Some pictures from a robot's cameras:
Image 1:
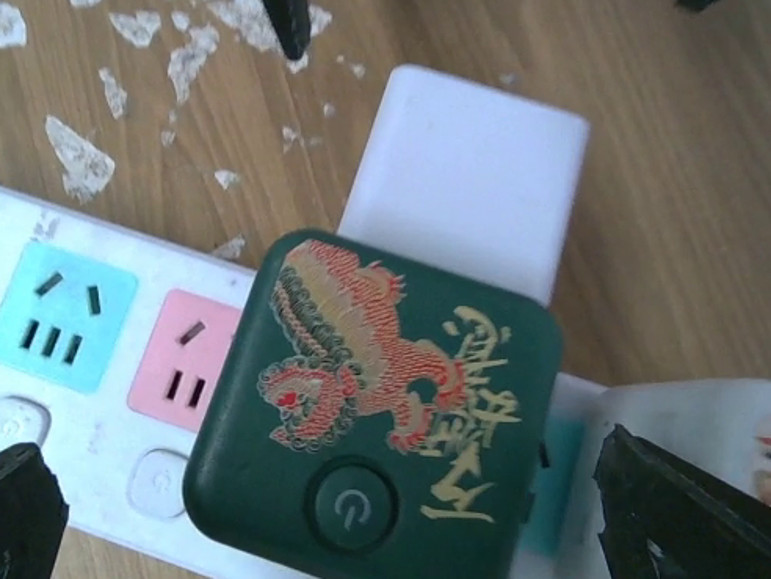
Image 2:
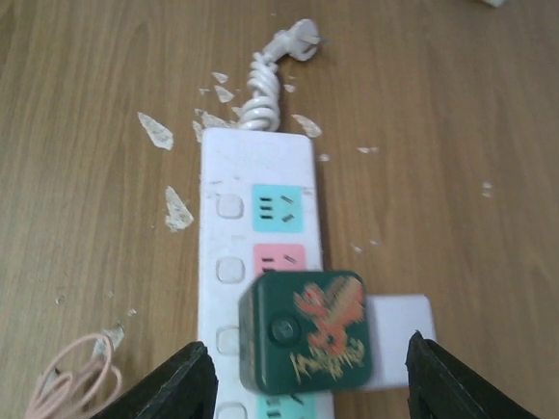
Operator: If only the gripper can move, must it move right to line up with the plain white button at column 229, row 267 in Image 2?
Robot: no
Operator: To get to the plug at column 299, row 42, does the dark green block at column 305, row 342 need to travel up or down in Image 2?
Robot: up
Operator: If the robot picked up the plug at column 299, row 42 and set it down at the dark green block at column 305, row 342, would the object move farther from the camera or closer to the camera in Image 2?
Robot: closer
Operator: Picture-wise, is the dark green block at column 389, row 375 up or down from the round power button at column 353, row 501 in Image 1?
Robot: up
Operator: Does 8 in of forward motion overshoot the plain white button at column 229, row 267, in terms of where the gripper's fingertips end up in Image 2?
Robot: yes
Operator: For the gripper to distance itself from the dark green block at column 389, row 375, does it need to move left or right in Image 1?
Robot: left
